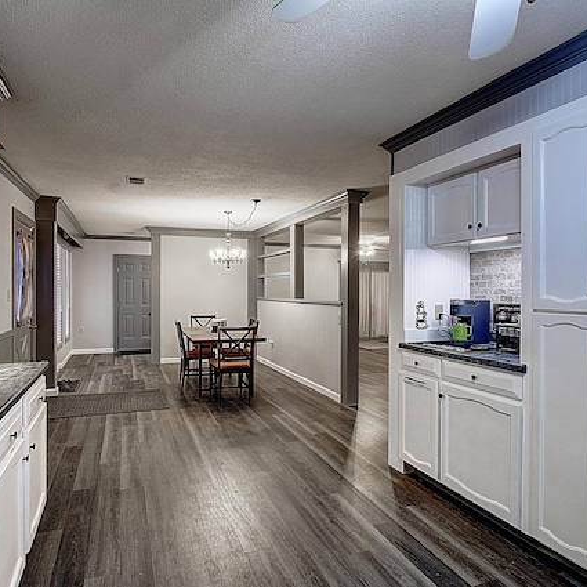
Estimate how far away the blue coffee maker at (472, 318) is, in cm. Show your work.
Edge pixels: (470, 299), (470, 344)
Physical span ≈ 30.5 cm
Span in the image = 344 − 299 = 45 px
Focal length ≈ 440 px
Distance = focal length × physical span ÷ span in the image = 440 × 30.5 ÷ 45 = 298.2 cm
